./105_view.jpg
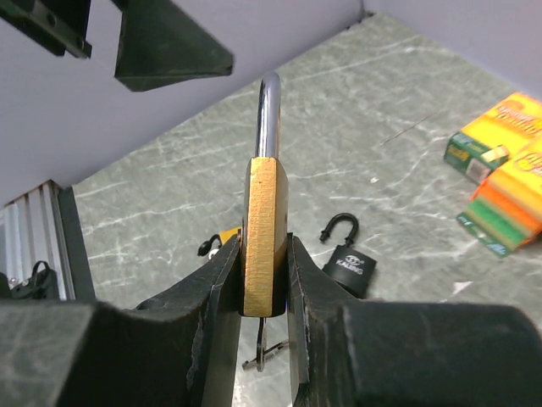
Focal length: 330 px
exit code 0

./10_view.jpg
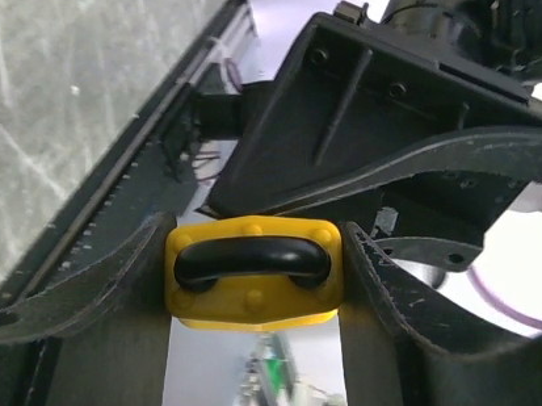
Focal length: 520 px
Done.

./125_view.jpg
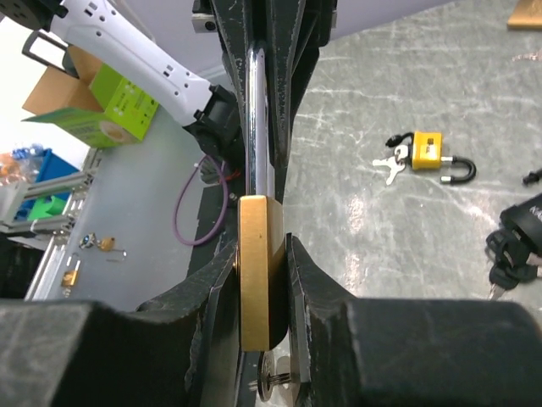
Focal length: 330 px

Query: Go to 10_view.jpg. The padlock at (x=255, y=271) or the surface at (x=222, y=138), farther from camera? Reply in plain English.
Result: It would be the surface at (x=222, y=138).
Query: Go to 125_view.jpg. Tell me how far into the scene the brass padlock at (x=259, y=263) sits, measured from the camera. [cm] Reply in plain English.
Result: 10 cm.
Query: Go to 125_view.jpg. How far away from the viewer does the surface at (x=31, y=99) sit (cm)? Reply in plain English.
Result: Approximately 78 cm.
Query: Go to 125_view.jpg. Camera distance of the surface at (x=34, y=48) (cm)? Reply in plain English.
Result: It's about 160 cm away.
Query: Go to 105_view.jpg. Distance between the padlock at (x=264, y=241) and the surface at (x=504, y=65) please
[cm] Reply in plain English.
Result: I get 58 cm.
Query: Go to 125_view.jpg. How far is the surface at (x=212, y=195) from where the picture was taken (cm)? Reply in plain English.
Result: Looks like 61 cm.
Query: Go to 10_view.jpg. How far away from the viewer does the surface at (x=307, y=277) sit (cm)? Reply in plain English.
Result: Somewhere near 12 cm.
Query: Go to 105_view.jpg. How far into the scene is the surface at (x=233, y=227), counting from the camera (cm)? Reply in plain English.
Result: Roughly 49 cm from the viewpoint.
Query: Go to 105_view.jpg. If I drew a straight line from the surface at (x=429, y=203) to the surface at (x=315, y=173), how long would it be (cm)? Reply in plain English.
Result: approx 17 cm
